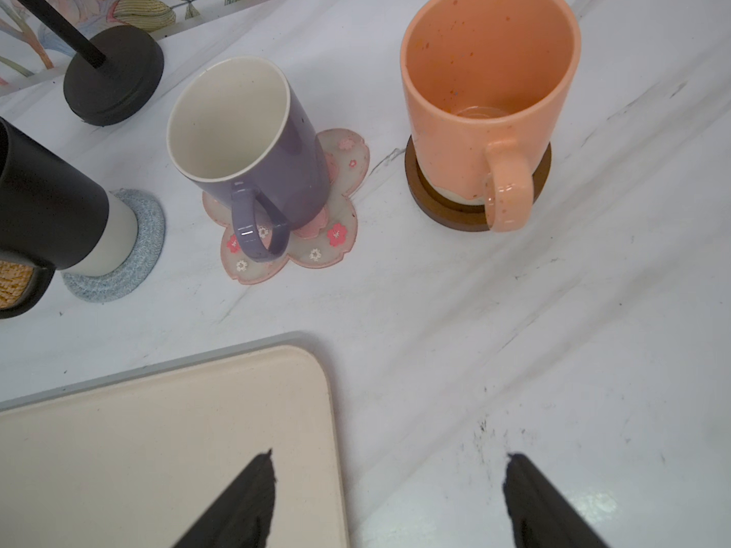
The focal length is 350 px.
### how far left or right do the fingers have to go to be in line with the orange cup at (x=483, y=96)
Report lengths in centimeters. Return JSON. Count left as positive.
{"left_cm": -7.4}

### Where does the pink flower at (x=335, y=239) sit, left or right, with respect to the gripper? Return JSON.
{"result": "left"}

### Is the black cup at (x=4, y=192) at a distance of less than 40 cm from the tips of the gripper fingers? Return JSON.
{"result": true}

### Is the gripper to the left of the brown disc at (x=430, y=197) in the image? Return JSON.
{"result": true}

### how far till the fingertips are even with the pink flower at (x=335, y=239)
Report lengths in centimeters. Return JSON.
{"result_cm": 20.1}

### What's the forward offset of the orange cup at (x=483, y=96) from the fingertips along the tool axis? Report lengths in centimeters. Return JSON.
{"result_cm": 21.9}

